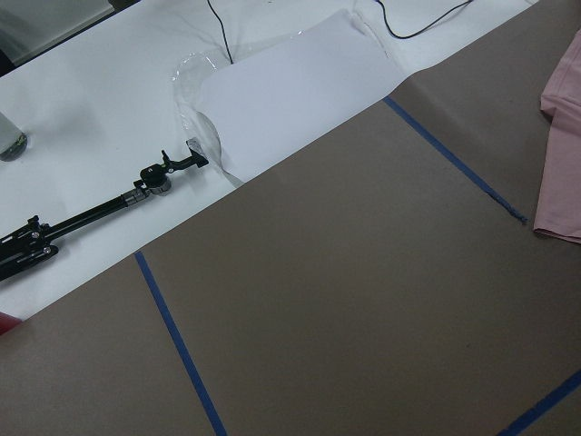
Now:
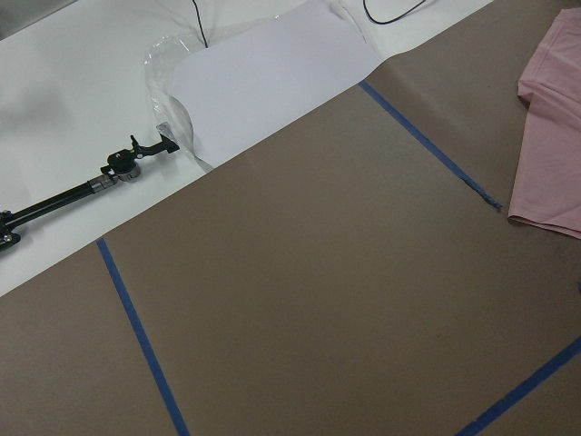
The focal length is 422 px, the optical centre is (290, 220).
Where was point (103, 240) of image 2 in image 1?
[140, 253]
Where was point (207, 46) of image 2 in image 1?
[232, 63]
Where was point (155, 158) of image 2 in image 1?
[185, 172]
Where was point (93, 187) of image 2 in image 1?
[127, 200]
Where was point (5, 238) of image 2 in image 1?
[45, 250]
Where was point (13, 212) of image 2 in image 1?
[51, 225]
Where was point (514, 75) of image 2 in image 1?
[536, 90]
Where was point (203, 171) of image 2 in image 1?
[232, 185]
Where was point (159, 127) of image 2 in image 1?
[189, 142]
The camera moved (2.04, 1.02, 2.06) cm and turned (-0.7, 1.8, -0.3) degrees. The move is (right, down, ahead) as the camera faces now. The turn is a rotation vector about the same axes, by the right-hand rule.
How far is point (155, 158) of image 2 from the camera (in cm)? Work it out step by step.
In image 1: (185, 172)
Lens distortion: small
With the camera's turn undone = (185, 172) rotated by (0.7, -1.8, 0.3) degrees = (171, 166)
Disparity in x = 171 - 155 = 16 px
Pixels from centre = 171 - 290 = -119 px
Depth = (focal length * move right - pixels from centre * move ahead) / disparity = (422 * 2.04 - (-119) * 2.06) / 16 = (860.88 - (-245.14)) / 16 = 1106.02 / 16 = 69.1 cm
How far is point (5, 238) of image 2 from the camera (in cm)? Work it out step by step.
In image 1: (45, 250)
Lens distortion: small
With the camera's turn undone = (45, 250) rotated by (0.7, -1.8, 0.3) degrees = (27, 244)
Disparity in x = 27 - 5 = 22 px
Pixels from centre = 27 - 290 = -263 px
Depth = (focal length * move right - pixels from centre * move ahead) / disparity = (422 * 2.04 - (-263) * 2.06) / 22 = (860.88 - (-541.78)) / 22 = 1402.66 / 22 = 63.8 cm
